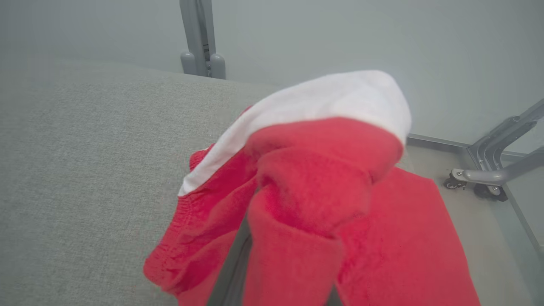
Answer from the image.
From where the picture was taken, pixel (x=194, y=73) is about 59.8cm away.
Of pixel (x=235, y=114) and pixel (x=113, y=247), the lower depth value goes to pixel (x=113, y=247).
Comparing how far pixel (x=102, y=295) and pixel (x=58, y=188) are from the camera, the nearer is pixel (x=102, y=295).
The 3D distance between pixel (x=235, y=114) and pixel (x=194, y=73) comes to 40.3cm.
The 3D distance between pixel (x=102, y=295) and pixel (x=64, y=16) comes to 64.8cm.
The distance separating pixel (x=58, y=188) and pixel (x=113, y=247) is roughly 8.5cm.
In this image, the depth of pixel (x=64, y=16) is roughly 46.8cm.
